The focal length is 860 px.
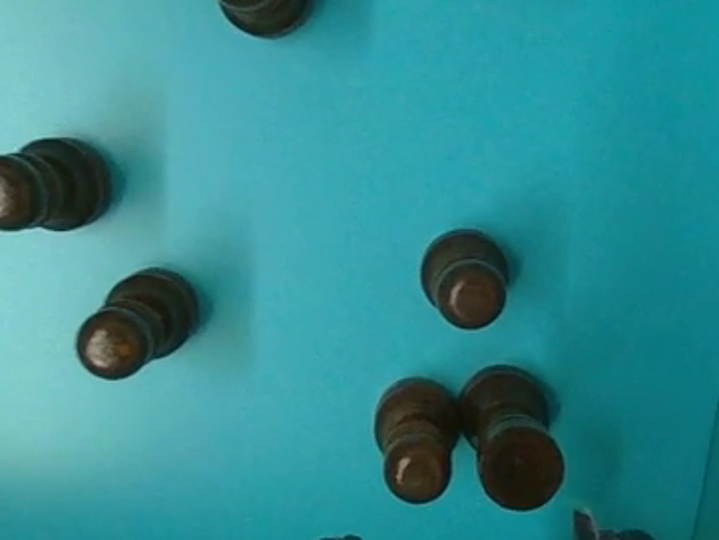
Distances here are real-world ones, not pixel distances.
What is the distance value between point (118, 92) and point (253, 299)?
42 millimetres

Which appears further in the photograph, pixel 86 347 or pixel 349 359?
pixel 349 359

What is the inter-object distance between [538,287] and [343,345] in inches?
1.47

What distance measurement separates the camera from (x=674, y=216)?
0.496 ft

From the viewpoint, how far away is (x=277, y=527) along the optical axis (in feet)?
0.540

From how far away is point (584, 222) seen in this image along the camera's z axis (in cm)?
15.2

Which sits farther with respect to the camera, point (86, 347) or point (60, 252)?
point (60, 252)

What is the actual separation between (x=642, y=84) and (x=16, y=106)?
4.28 inches

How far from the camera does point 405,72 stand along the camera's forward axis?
0.150m

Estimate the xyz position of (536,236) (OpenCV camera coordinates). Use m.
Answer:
(0.033, -0.006, 0.153)

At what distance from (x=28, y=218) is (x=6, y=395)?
4.5 centimetres

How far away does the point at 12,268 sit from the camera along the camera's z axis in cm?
15.9

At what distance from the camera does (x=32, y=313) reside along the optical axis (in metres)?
0.160

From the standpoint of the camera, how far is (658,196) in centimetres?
15.1

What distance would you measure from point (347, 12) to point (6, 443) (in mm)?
99

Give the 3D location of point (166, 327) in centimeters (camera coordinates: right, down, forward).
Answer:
(-3.2, 1.0, 14.8)

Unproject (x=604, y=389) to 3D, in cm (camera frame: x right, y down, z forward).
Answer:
(4.6, 2.3, 15.7)

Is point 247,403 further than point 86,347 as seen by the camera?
Yes

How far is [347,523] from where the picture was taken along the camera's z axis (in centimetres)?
16.4

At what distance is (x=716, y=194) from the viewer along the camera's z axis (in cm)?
15.0

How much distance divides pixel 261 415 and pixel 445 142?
60 millimetres
